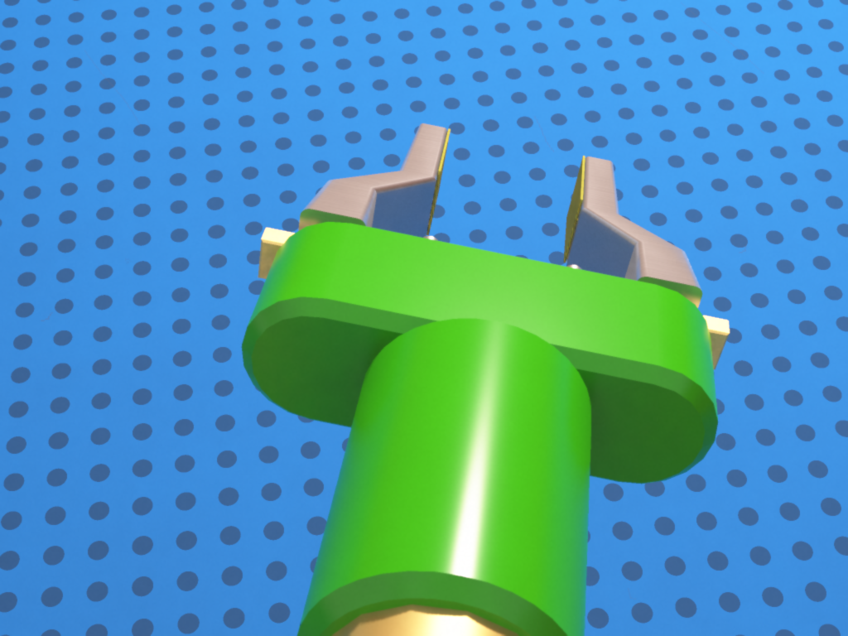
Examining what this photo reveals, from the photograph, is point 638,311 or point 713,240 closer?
point 638,311

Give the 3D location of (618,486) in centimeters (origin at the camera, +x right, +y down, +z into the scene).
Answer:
(9.5, 8.3, 61.5)

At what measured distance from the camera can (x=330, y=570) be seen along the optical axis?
0.695ft

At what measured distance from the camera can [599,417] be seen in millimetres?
269

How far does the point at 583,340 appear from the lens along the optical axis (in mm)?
265

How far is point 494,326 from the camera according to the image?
252mm

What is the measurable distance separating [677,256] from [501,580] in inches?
5.10

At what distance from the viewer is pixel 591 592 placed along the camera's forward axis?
0.584 m

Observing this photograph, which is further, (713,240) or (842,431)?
(713,240)

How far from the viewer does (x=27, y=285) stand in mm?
681

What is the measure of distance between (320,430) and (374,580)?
17.00 inches

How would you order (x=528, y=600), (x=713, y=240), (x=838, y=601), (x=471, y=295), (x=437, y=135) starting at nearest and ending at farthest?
(x=528, y=600)
(x=471, y=295)
(x=437, y=135)
(x=838, y=601)
(x=713, y=240)

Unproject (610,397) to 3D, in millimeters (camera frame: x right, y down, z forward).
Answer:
(40, 17, 265)

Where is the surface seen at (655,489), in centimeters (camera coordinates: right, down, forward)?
(11.3, 8.4, 61.4)

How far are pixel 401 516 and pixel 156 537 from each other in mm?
411

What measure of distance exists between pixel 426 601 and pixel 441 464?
0.028m

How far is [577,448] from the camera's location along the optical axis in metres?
0.242

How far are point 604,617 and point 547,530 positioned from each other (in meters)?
0.379

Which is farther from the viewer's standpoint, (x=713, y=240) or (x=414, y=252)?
(x=713, y=240)

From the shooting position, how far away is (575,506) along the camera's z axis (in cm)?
23.0

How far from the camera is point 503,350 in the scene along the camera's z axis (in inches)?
9.71

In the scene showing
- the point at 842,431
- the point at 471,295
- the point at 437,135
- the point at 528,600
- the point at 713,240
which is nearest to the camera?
the point at 528,600

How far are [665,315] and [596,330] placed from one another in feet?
0.062
